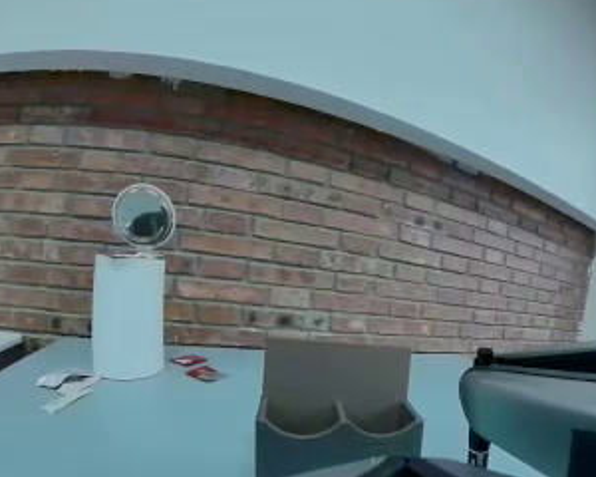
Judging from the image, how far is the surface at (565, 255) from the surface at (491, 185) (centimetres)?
54.7cm
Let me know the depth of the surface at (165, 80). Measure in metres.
0.787m
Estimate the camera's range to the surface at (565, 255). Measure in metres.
0.995m
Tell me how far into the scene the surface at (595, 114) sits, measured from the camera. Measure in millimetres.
943mm
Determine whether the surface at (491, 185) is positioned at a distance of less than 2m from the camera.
Yes
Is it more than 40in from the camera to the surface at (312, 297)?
No
